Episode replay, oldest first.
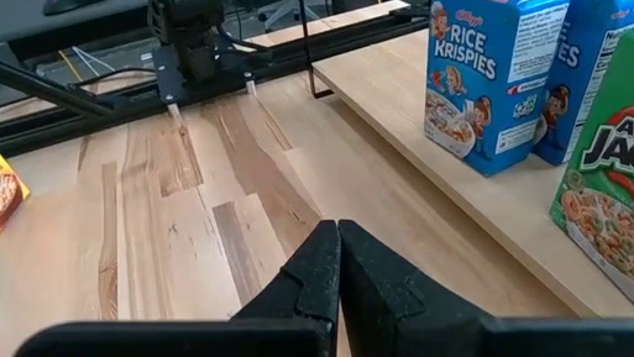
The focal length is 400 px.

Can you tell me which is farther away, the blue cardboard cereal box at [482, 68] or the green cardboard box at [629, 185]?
blue cardboard cereal box
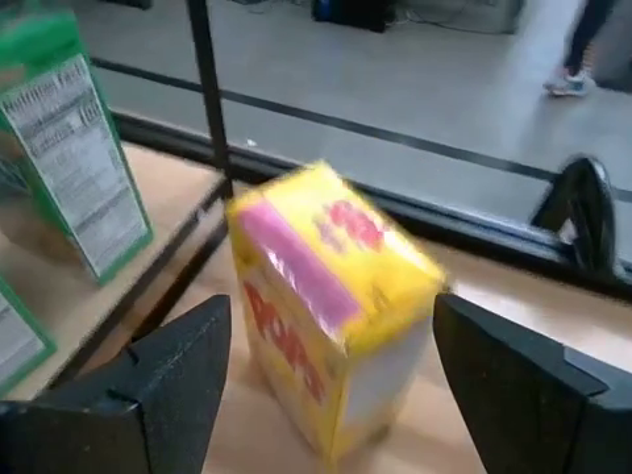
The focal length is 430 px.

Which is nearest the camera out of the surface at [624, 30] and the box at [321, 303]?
box at [321, 303]
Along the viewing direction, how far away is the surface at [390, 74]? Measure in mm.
2198
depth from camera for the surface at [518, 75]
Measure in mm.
2217
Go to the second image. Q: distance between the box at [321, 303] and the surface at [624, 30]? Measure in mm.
3131
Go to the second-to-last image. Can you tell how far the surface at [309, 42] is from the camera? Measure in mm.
597
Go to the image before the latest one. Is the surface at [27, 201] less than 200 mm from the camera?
no
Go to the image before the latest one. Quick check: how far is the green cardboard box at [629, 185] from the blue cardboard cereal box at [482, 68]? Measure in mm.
109
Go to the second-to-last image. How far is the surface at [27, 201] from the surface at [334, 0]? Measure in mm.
2916
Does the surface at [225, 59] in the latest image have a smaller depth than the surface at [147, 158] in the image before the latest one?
no
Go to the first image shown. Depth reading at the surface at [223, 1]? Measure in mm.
479
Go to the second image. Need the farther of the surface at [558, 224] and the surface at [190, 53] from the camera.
surface at [190, 53]
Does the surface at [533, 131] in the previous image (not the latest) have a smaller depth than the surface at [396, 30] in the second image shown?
yes
